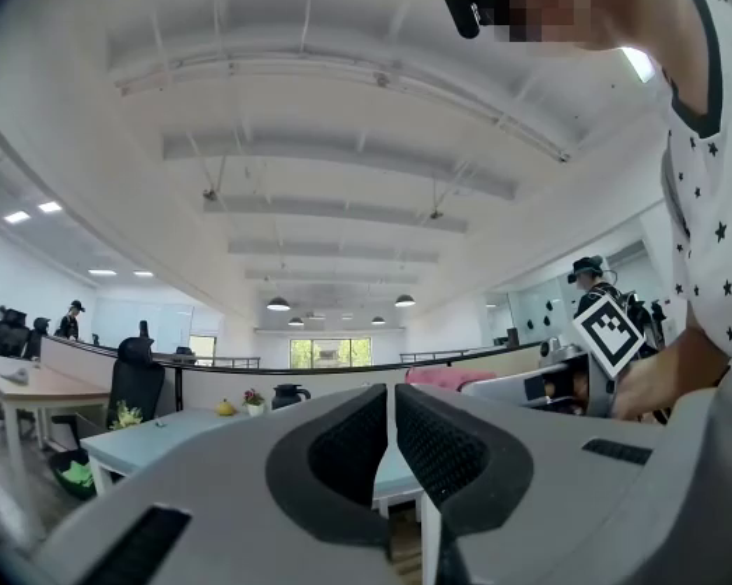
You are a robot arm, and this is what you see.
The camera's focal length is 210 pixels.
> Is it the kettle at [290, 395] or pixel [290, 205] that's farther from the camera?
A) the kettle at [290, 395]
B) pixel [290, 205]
B) pixel [290, 205]
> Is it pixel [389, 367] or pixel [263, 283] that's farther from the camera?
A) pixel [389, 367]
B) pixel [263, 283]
B) pixel [263, 283]
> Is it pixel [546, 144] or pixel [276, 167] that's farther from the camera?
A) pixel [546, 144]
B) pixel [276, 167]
B) pixel [276, 167]
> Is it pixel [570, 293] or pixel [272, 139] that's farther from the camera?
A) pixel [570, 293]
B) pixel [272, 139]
A) pixel [570, 293]
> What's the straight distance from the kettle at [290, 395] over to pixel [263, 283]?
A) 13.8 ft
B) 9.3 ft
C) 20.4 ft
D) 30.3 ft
C) 20.4 ft
